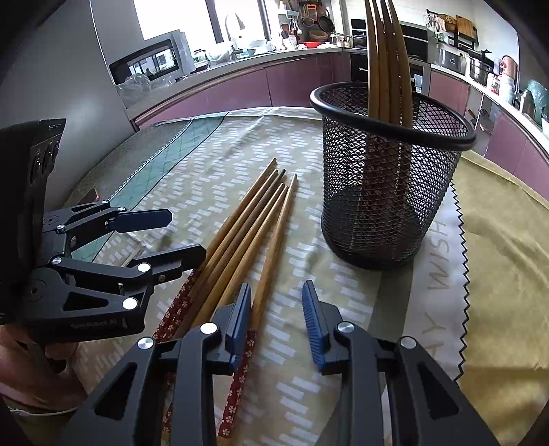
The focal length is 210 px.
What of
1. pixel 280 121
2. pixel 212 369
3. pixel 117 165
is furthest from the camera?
pixel 117 165

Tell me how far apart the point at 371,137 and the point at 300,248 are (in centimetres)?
9.6

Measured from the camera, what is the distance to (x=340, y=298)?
12.2 centimetres

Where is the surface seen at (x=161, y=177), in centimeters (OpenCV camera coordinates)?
(-15.8, -8.4, 25.2)

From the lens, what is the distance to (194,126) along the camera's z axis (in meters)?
0.337

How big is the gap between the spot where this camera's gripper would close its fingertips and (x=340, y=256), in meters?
0.050

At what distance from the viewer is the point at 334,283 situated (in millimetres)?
129

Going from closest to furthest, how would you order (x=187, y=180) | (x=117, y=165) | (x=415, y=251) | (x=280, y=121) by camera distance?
(x=415, y=251) → (x=187, y=180) → (x=280, y=121) → (x=117, y=165)

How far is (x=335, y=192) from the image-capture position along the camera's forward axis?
11.4 centimetres

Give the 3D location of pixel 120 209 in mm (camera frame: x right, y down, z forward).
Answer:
(-134, -24, 145)

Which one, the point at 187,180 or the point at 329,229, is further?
the point at 187,180

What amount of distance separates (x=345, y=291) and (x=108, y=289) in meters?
0.143

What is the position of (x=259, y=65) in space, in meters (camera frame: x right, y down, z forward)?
(-0.085, -0.867, 0.792)

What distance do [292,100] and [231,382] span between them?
1449 mm

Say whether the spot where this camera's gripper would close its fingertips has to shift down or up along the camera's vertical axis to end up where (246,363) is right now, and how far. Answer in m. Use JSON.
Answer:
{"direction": "down", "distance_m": 0.034}

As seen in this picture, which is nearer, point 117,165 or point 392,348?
point 392,348

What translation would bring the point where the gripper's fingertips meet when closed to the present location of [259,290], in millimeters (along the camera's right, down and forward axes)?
(-12, -3, 1)

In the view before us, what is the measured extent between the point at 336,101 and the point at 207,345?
0.144 m

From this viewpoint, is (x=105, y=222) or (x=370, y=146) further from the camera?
(x=105, y=222)

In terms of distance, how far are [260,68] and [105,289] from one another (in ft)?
3.766

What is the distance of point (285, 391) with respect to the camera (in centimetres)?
9.3

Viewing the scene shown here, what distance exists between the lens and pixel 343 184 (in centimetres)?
10.3

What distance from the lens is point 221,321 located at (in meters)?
0.088

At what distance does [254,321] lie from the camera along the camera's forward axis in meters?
0.119

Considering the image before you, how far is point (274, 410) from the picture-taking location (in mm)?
87

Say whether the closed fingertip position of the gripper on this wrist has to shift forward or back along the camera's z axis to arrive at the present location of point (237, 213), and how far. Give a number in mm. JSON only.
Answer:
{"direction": "forward", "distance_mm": 47}

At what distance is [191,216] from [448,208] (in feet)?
0.810
